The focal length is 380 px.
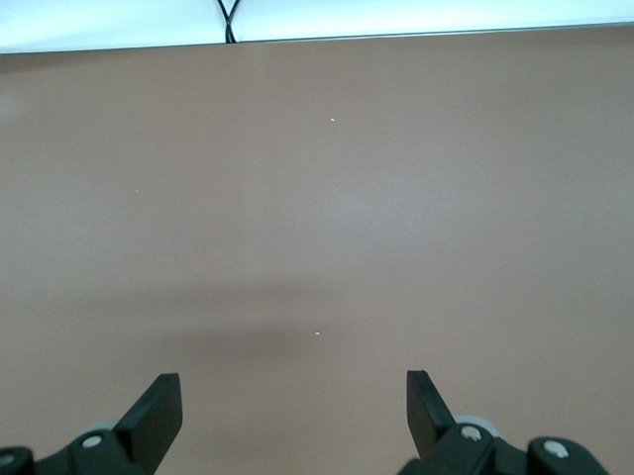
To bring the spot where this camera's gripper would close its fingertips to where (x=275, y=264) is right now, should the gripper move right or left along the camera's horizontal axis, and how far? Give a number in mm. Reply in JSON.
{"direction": "left", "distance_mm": 60}

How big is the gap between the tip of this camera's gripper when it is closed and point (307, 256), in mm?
456

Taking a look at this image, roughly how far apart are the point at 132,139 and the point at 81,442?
2.024 feet

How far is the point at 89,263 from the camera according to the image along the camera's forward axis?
2.060 feet

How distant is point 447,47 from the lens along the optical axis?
0.611m

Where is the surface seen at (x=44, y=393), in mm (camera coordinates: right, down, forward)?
(-455, 255, 627)

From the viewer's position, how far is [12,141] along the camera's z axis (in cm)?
63.0

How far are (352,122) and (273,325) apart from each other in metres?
0.351

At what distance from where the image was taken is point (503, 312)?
2.005 feet

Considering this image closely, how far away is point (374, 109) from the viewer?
2.014 feet

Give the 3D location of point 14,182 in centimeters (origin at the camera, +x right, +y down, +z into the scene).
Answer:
(-50.6, -9.4, 63.0)

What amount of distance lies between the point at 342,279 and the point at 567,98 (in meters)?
0.462

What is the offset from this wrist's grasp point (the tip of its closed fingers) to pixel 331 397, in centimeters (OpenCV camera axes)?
(3.0, 19.6, 45.3)

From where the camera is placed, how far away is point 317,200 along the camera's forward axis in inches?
24.31

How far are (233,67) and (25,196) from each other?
0.405 metres

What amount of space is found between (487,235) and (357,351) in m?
0.281

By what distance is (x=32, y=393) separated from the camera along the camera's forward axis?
0.628 metres

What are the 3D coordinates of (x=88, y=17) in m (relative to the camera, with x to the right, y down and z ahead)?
(-0.360, -0.346, 0.592)

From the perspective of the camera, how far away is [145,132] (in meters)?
0.624

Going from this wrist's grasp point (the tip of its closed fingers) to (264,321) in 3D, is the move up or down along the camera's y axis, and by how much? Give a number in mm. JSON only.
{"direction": "down", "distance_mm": 73}

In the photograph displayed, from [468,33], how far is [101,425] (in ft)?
2.862

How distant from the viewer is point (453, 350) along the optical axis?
612 mm
